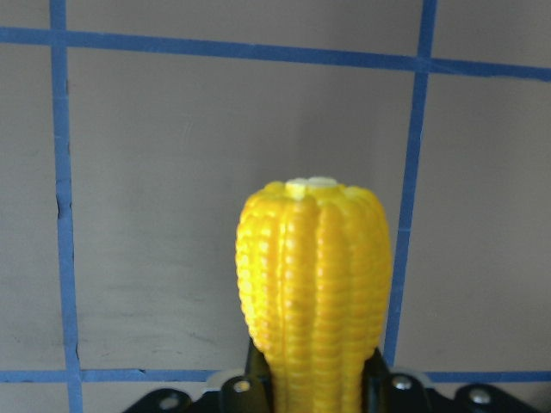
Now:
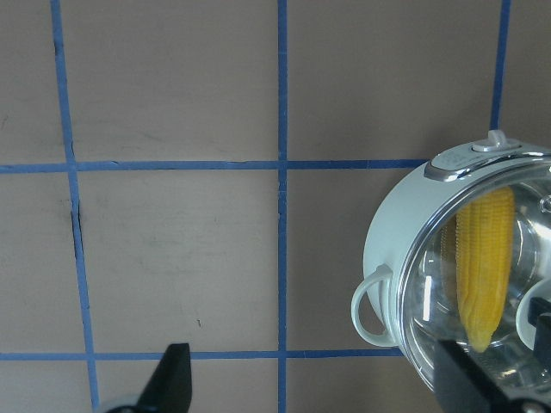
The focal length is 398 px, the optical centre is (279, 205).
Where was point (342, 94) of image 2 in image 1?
[482, 287]
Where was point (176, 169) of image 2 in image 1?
hidden
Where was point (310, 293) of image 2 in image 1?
out of view
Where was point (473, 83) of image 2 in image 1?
out of view
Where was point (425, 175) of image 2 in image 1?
out of view
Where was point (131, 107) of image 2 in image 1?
[172, 295]
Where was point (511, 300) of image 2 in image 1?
out of view
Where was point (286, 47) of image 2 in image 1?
[411, 222]
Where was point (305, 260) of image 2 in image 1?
out of view
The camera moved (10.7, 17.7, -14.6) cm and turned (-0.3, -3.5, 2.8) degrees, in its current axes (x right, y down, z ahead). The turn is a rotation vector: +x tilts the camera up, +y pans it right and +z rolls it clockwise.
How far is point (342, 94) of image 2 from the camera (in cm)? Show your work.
Same point in image 1: (482, 287)
Lens distortion: small
Corrected for the turn = (482, 287) rotated by (0.3, 3.5, -2.8) degrees = (517, 277)
Parallax in y = 277 - 94 = 183 px
Pixels from centre = 277 - 205 = 72 px
Depth = (focal length × move down - pixels from centre × move ahead) / parallax = (398 × 17.7 - 72 × (-14.6)) / 183 = (7044.6 - (-1051.2)) / 183 = 8095.8 / 183 = 44.2 cm
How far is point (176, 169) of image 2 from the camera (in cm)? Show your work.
Same point in image 1: hidden, so can't triangulate
Estimated depth ≈ 45.5 cm
